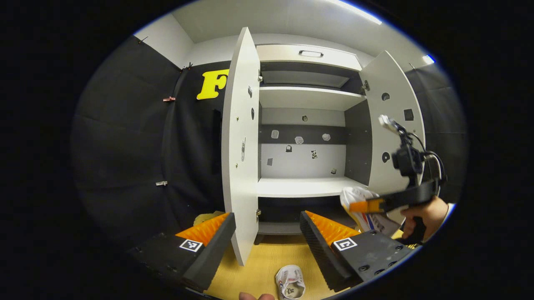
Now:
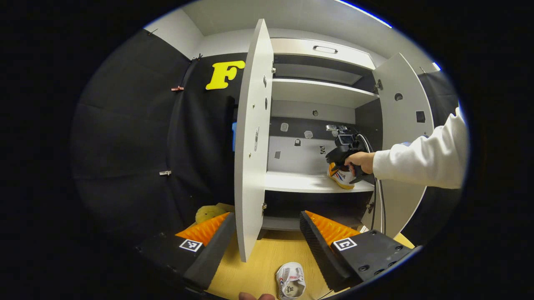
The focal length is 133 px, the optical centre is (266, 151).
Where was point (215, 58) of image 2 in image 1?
[205, 66]
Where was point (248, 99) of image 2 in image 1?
[231, 110]
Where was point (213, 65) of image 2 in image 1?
[203, 74]
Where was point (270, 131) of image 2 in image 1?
[261, 139]
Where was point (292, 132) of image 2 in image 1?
[282, 139]
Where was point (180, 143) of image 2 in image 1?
[175, 153]
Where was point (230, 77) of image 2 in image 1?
[220, 86]
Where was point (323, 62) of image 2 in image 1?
[310, 67]
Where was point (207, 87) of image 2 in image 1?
[198, 97]
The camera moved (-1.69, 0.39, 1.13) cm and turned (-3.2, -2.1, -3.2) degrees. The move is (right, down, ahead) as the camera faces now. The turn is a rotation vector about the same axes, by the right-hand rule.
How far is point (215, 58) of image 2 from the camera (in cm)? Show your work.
Same point in image 1: (205, 66)
Lens distortion: too large to triangulate
Depth ≈ 82.9 cm
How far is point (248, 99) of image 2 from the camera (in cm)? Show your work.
Same point in image 1: (231, 110)
Lens distortion: too large to triangulate
Depth ≈ 19.0 cm
